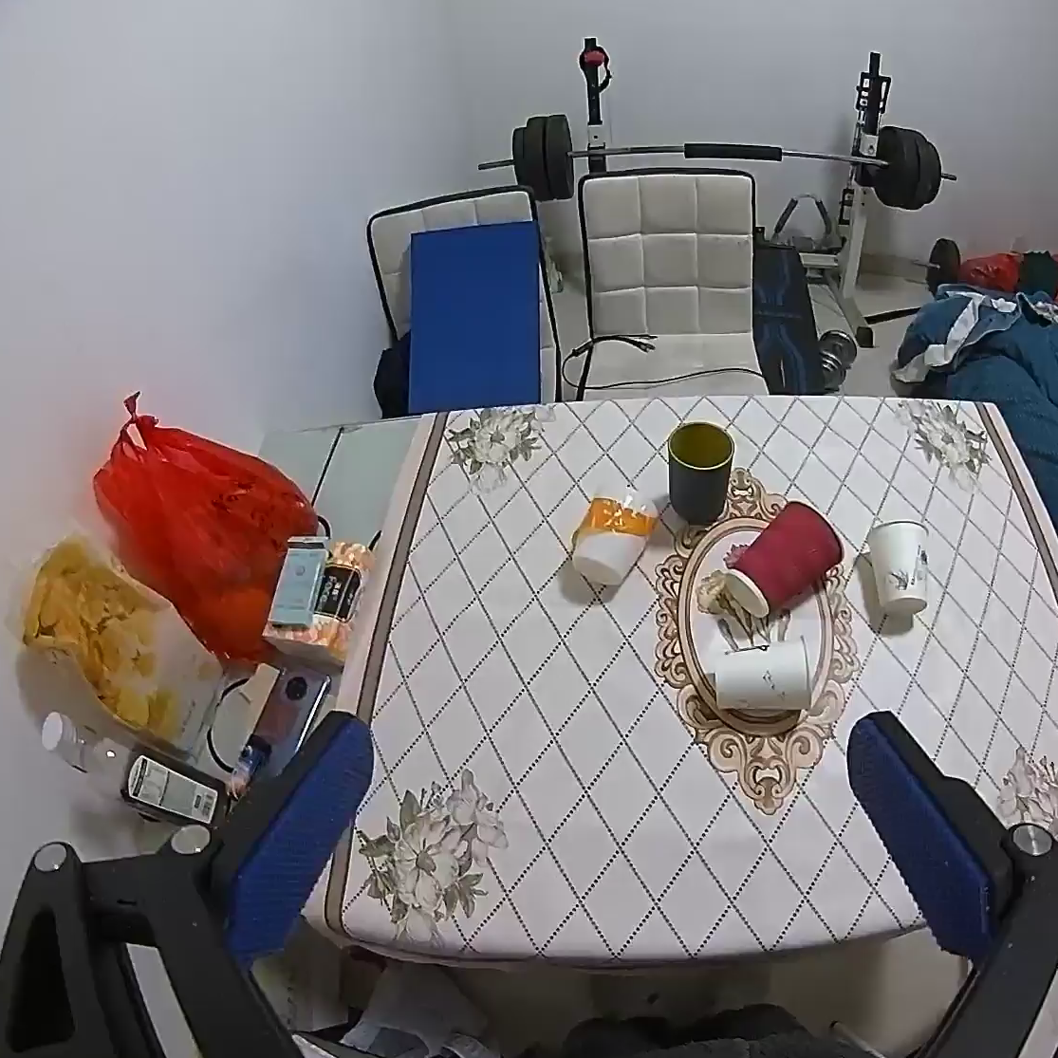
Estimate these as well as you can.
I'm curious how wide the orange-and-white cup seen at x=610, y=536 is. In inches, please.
2.8 in
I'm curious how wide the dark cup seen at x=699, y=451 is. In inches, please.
2.6 in
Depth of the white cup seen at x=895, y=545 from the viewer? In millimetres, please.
576 mm
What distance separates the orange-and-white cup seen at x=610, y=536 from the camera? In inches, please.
23.9 in
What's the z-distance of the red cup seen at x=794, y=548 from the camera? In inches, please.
22.7 in
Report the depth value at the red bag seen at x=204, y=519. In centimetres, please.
55.1 cm
